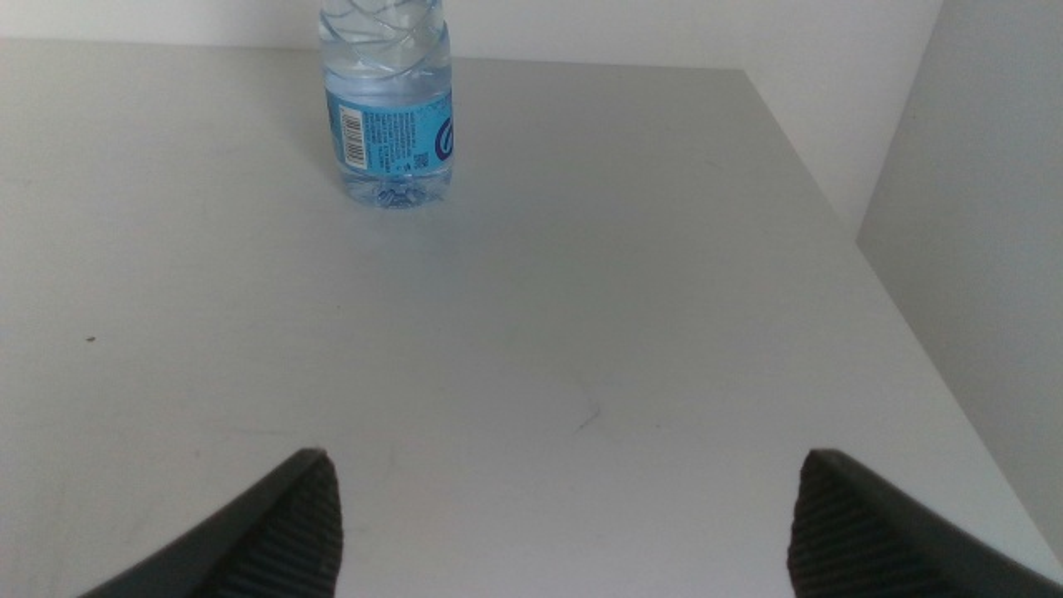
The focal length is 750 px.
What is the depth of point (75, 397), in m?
0.299
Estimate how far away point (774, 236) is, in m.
0.426
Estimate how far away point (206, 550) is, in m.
0.084
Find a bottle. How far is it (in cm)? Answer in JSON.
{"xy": [386, 40], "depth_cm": 36.7}
